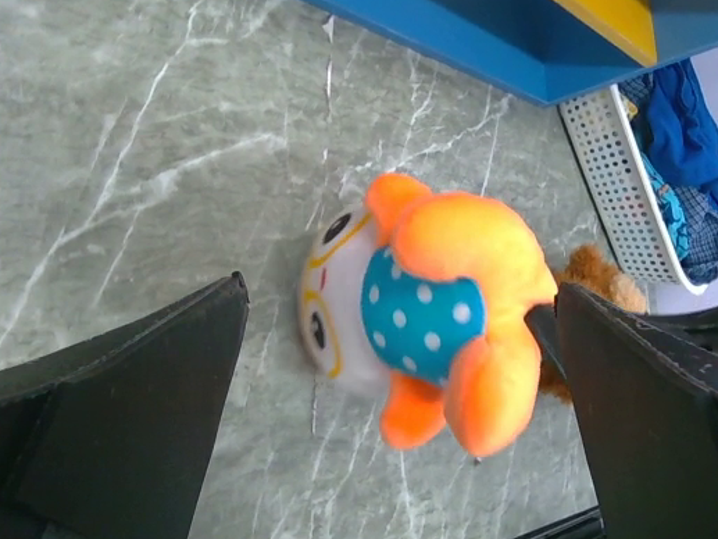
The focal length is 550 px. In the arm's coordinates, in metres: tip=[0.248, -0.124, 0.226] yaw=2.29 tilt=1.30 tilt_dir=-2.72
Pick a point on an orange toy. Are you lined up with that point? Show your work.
Orange toy: at (421, 282)
Where the gripper would land if lowered vertically: (125, 334)
Offset right in the image ≈ 0.073 m
Offset up in the image ≈ 0.021 m
Image right, in the arm's axes = (cos(yaw), sin(yaw)) = (cos(2.29), sin(2.29)) = (-0.659, 0.752)
Image up, in the arm's axes = (-sin(yaw), cos(yaw)) = (-0.752, -0.659)
Move = offset right × image right + offset up × image up = 0.073 × (-0.659, 0.752) + 0.021 × (-0.752, -0.659) = (-0.064, 0.041) m
Target = tip + move = (0.248, -0.124) + (-0.064, 0.041) = (0.184, -0.083) m
Distance to move = √((-0.064)² + 0.041²) = 0.076 m
Lined up (within 0.02 m)? 0.076 ≥ 0.02, so no
